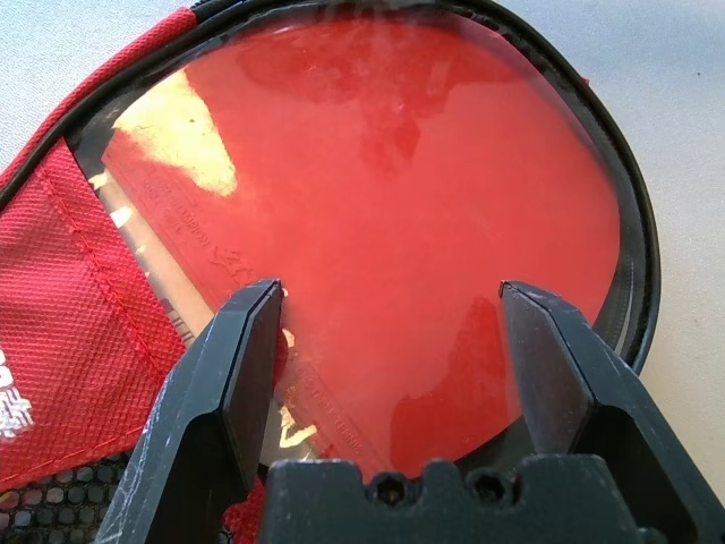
Please report the distance between the lens and the ping-pong paddle near [395, 205].
Answer:
I'd say 13.5 cm.
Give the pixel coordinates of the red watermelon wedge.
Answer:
I can't spot any red watermelon wedge.
